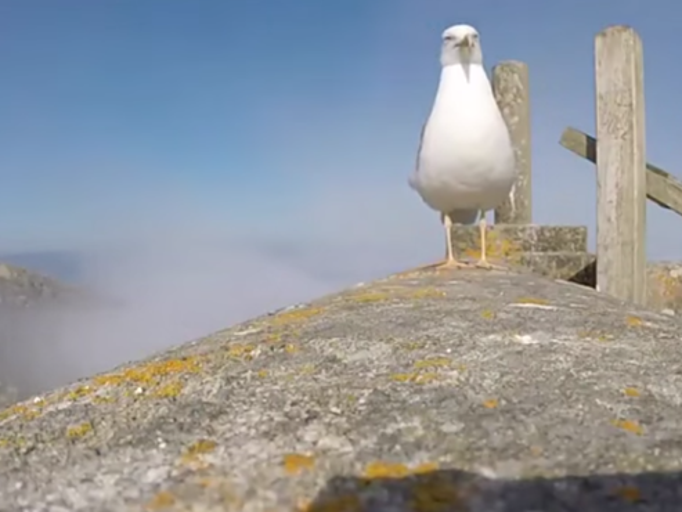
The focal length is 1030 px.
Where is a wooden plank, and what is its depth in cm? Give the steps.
Pixel: (621, 166)
Opposite edges: (616, 25), (624, 299)
Size in the image = √((624 − 616)² + (299 − 25)²) = 274 px
Physical size ≈ 105.0 cm
Depth = focal length × physical size ÷ size in the image = 1030 × 105.0 ÷ 274 = 394.7 cm
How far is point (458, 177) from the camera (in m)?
3.759
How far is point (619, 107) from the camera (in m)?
3.899
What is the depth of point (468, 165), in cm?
373.0
